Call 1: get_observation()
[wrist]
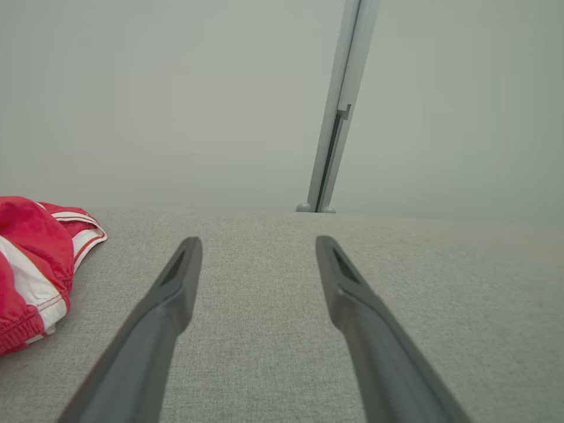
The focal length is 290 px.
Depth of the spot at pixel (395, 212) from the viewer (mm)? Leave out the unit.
837
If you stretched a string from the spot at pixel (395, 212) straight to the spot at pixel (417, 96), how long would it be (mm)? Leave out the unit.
307
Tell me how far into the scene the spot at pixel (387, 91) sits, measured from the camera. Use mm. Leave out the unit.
682
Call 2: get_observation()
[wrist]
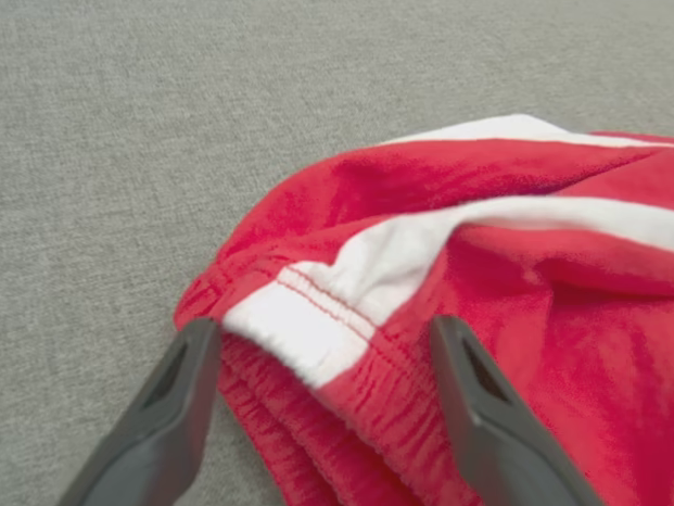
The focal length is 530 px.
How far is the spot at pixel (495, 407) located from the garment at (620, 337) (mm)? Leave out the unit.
65
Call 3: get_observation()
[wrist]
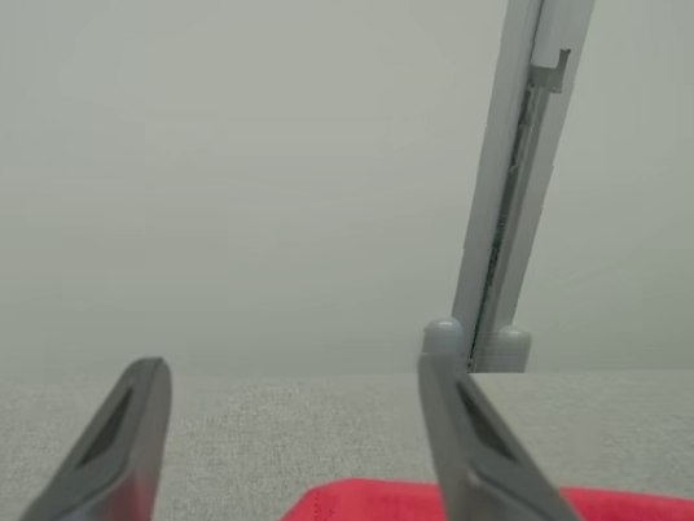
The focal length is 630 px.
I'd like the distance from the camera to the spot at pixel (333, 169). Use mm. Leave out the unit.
591
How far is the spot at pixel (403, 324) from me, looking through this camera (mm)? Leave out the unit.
671
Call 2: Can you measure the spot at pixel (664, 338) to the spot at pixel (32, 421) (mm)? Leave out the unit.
152
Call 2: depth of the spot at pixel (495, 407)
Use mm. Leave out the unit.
79
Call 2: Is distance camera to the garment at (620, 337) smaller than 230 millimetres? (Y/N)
Y
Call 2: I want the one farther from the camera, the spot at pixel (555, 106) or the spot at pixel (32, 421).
spot at pixel (555, 106)
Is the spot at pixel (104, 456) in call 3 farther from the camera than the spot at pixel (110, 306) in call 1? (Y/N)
N
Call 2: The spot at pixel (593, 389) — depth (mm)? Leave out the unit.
123
